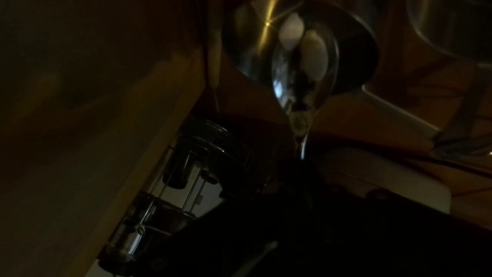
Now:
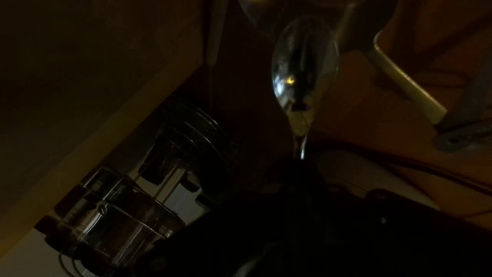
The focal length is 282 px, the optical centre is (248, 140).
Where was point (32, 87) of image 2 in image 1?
[72, 175]
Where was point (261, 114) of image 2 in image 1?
[268, 120]
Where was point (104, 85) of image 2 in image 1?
[126, 145]
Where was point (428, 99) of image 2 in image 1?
[421, 122]
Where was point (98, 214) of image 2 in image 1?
[138, 235]
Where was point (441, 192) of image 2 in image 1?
[448, 175]
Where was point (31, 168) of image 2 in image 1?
[82, 228]
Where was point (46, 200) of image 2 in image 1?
[97, 245]
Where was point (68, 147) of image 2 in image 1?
[107, 201]
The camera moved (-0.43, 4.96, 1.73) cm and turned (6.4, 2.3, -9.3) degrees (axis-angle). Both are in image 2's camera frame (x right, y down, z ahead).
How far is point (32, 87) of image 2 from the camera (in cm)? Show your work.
Same point in image 1: (72, 175)
Lens distortion: small
With the camera's turn undone = (72, 175) rotated by (-6.4, -2.3, 9.3) degrees = (47, 177)
Parallax in y = 177 - 87 = 90 px
Pixels from centre = 177 - 140 = 37 px
Depth = (focal length * move down - pixels from centre * move ahead) / parallax = (282 * 4.96 - 37 * 1.73) / 90 = (1398.72 - 64.01) / 90 = 1334.71 / 90 = 14.8 cm
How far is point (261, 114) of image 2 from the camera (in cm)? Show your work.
Same point in image 1: (268, 120)
Lens distortion: small
With the camera's turn undone = (268, 120) rotated by (-6.4, -2.3, 9.3) degrees = (257, 154)
Parallax in y = 154 - 114 = 40 px
Pixels from centre = 154 - 140 = 14 px
Depth = (focal length * move down - pixels from centre * move ahead) / parallax = (282 * 4.96 - 14 * 1.73) / 40 = (1398.72 - 24.22) / 40 = 1374.5 / 40 = 34.4 cm
